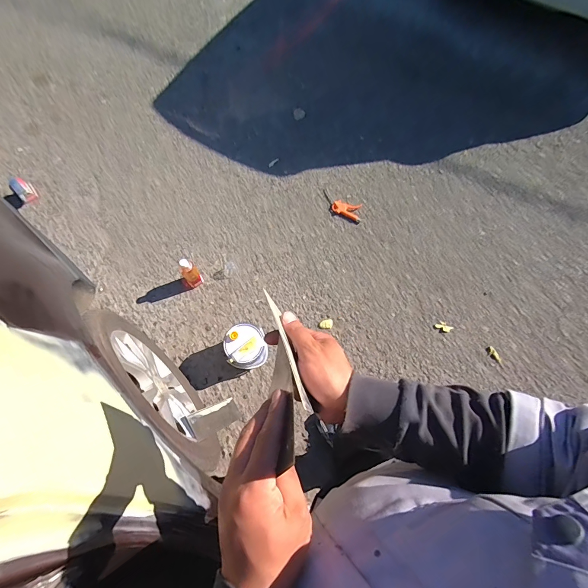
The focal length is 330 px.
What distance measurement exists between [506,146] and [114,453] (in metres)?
2.182

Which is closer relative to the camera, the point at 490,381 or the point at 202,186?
the point at 490,381

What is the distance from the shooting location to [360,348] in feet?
4.637

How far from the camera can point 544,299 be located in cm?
147.3

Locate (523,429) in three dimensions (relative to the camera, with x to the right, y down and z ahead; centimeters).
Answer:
(21.0, 12.3, 30.3)

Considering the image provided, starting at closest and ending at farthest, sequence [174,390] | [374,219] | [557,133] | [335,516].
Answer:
[335,516] → [174,390] → [374,219] → [557,133]

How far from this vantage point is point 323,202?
5.495 ft

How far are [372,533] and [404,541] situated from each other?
0.107 ft

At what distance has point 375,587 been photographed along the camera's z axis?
219mm

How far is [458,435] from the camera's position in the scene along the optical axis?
1.046 ft

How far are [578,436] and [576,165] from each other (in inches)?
82.94

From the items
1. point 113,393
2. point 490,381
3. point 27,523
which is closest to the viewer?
point 27,523

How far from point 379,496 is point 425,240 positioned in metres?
1.475

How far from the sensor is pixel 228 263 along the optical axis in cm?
155.2

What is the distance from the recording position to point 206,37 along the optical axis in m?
2.140

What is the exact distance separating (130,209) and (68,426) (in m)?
1.414

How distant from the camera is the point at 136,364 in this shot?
3.248 feet

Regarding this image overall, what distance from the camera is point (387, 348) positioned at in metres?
1.416

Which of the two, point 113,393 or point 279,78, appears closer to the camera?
point 113,393

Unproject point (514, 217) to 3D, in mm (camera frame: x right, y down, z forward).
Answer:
(1091, -379, 1640)

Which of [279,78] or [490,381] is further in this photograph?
[279,78]

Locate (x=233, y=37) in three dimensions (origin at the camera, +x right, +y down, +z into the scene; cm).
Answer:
(-39.9, -168.4, 217.8)

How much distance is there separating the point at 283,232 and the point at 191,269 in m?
0.483
